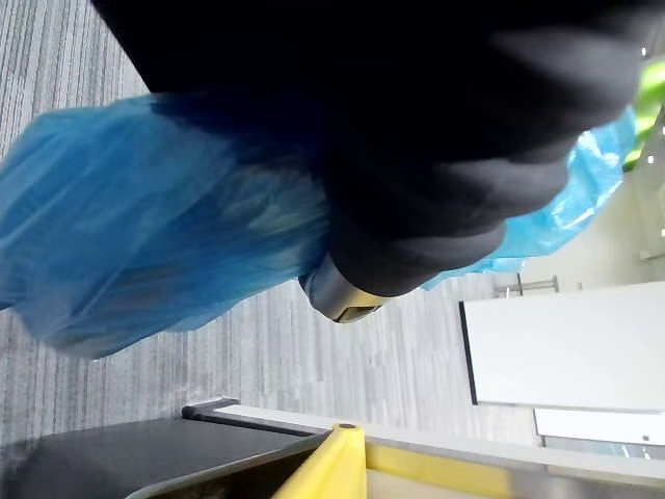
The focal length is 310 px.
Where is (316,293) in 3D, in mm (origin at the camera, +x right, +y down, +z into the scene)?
(-9, 13, 119)

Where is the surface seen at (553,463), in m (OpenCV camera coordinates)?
(0.221, 0.209, 0.320)

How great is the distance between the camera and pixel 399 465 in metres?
0.392

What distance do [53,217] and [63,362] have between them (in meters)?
0.586

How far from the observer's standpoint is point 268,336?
2.803 feet

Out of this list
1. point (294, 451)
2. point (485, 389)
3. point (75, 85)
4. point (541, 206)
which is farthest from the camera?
point (485, 389)

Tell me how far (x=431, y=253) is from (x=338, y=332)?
102.6cm

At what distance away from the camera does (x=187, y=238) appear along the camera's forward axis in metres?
0.091

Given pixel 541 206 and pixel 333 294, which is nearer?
pixel 541 206

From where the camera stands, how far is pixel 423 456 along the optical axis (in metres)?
0.380

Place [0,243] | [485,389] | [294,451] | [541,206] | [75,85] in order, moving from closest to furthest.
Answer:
[541,206]
[0,243]
[294,451]
[75,85]
[485,389]

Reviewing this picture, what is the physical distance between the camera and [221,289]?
10.4 centimetres

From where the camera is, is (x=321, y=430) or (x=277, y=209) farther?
(x=321, y=430)

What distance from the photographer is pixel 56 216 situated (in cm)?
8.8

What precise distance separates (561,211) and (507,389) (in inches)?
97.93

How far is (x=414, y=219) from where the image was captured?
0.069 metres

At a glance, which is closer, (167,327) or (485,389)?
(167,327)

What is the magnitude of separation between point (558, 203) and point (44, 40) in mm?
835

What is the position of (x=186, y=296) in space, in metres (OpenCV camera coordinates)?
(-0.051, 0.012, 0.104)

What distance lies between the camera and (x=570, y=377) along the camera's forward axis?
2.000 meters

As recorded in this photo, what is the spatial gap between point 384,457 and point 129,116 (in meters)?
0.451

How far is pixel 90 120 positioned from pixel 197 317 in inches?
2.63

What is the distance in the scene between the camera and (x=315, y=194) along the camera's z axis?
87 millimetres
